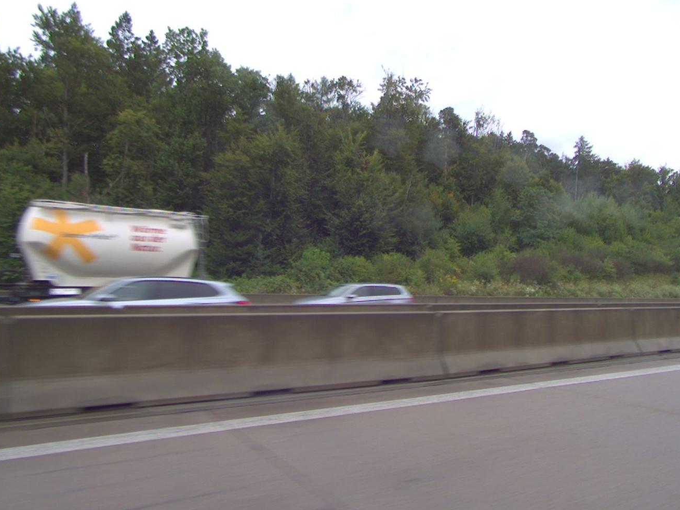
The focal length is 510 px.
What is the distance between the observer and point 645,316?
40.0ft

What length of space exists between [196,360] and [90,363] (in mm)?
1206

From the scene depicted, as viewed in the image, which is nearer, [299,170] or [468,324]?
[468,324]

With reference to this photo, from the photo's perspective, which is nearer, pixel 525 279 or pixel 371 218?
pixel 525 279

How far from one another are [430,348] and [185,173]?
5042 cm

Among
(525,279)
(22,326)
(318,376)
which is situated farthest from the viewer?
(525,279)

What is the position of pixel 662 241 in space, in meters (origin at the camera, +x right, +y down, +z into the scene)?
(44.58, -1.69, 73.56)

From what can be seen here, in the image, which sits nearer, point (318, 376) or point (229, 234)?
point (318, 376)

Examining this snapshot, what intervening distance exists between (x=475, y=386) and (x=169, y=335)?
167 inches

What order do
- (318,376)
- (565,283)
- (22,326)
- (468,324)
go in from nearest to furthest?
(22,326) < (318,376) < (468,324) < (565,283)

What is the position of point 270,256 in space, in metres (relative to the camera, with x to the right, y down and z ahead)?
(-6.96, 0.12, 50.75)

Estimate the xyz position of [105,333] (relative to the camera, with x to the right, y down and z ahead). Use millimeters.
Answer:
(-2685, 862, 5679)

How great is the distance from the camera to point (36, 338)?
528 cm

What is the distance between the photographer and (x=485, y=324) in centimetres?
896

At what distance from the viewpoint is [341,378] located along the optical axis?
712 centimetres

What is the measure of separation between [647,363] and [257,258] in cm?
4130

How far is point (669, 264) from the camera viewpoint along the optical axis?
2859 inches

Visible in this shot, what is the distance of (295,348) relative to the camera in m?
6.94

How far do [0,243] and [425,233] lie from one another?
51.1 metres

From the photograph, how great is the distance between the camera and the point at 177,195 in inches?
2093

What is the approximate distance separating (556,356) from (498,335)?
154 cm

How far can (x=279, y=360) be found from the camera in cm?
677

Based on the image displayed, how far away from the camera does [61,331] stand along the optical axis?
544 cm
